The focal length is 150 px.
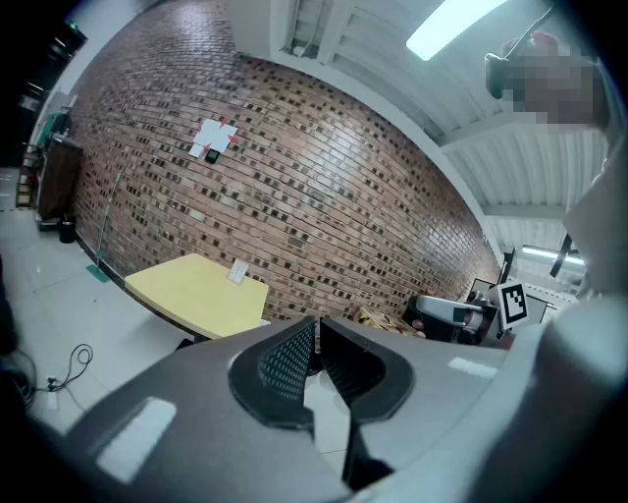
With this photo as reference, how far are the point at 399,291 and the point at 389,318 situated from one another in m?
0.307

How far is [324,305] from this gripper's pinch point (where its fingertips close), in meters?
1.155

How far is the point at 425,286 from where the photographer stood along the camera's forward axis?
1432 millimetres

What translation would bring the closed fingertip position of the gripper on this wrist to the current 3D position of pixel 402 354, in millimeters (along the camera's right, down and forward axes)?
(31, -6, -58)

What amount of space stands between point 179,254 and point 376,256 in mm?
1583

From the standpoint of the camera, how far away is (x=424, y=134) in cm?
109.3

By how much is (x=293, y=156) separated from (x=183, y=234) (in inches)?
38.50

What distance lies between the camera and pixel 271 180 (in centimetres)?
94.6

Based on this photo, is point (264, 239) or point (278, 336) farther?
point (264, 239)

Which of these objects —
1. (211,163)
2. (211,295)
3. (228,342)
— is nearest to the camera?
(228,342)

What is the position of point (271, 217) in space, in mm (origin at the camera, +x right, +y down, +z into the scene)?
(-305, -209, 989)

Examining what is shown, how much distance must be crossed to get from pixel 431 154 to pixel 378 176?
0.785 m

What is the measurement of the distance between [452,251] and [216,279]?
7.937ft

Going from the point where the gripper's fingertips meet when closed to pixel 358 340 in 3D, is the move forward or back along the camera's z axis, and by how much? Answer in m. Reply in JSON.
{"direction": "back", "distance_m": 0.038}

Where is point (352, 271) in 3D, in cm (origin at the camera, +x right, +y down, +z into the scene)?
(30.8, 19.7, 118.6)

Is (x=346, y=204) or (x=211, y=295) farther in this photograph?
(x=346, y=204)

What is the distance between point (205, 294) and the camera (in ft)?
1.947

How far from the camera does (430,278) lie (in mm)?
1431

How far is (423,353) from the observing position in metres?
0.049

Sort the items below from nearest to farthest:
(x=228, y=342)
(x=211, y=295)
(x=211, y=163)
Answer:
(x=228, y=342), (x=211, y=295), (x=211, y=163)

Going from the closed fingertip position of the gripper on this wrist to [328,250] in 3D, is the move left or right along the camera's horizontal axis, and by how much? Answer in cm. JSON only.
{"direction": "right", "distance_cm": 9.0}

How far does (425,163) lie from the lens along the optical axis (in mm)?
1175

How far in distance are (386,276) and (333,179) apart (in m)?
0.963

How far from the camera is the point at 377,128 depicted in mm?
1022

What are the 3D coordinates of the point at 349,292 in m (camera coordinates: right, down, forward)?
(0.294, 0.380, 1.212)

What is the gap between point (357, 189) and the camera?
3.550 ft
